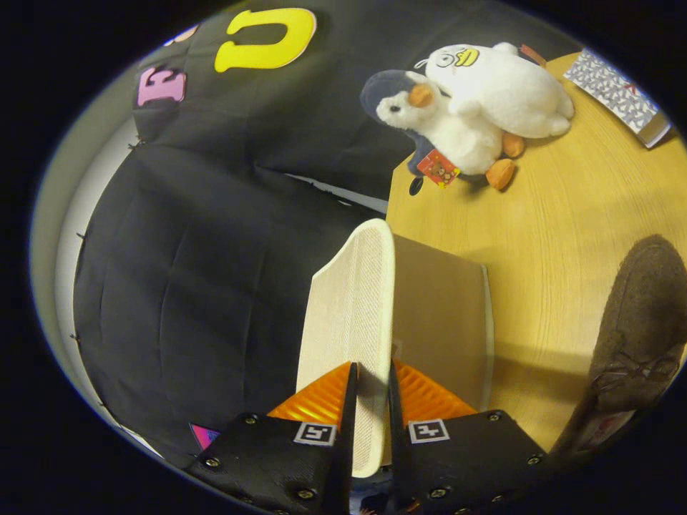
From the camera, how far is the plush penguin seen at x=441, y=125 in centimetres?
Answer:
22.6cm.
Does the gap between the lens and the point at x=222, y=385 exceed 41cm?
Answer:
Yes.
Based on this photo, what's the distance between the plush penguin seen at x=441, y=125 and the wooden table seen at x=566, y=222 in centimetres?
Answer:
19.4cm.
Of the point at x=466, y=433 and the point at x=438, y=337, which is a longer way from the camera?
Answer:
The point at x=438, y=337.
